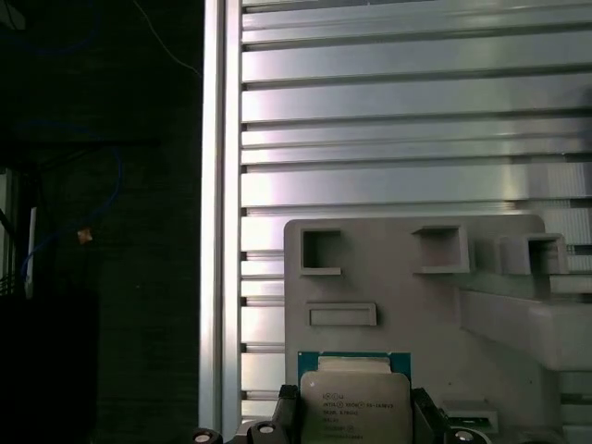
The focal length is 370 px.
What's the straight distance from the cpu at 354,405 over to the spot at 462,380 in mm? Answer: About 206 mm
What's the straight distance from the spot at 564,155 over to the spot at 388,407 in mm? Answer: About 296 mm
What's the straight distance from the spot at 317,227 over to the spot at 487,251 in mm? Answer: About 146 mm
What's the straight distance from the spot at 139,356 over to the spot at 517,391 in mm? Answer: About 1222 mm
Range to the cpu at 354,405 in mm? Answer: About 147 mm
